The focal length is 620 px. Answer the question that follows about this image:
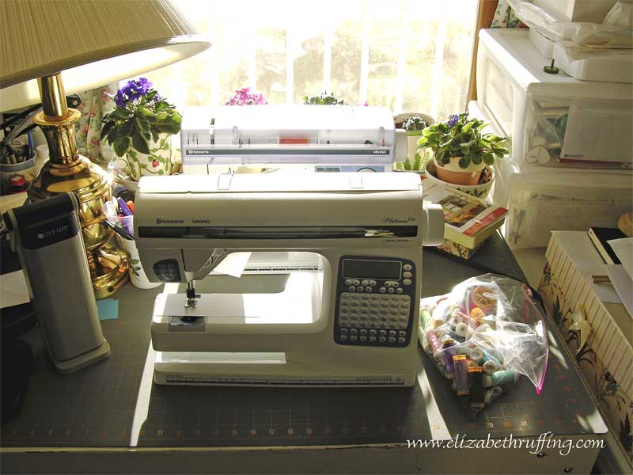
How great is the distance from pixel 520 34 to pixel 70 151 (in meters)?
1.13

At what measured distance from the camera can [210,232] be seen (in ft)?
2.87

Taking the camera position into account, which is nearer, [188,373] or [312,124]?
[188,373]

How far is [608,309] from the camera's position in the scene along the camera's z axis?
104 centimetres

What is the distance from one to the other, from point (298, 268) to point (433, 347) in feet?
0.87

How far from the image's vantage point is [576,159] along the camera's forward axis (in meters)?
1.31

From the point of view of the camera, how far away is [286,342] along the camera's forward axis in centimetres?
96

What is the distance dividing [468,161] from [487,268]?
0.25 meters

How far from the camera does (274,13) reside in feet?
5.64

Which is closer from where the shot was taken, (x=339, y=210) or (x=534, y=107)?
(x=339, y=210)

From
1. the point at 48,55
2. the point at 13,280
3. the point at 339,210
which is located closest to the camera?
the point at 48,55

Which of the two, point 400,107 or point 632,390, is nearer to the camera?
point 632,390

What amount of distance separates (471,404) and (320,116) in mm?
639

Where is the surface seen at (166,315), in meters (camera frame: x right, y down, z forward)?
(-0.23, 0.12, 0.96)

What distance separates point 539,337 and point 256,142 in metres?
0.64

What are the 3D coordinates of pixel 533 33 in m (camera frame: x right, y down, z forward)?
(0.52, -0.49, 1.49)

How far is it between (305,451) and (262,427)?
0.07m

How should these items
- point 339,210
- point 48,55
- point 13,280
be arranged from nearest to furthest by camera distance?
point 48,55, point 339,210, point 13,280

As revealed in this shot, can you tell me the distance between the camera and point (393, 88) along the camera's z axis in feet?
6.09

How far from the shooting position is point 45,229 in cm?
89

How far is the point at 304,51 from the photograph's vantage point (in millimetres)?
1790

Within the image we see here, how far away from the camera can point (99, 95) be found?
1.68 m

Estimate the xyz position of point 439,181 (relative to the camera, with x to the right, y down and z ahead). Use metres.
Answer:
(0.28, -0.13, 1.40)
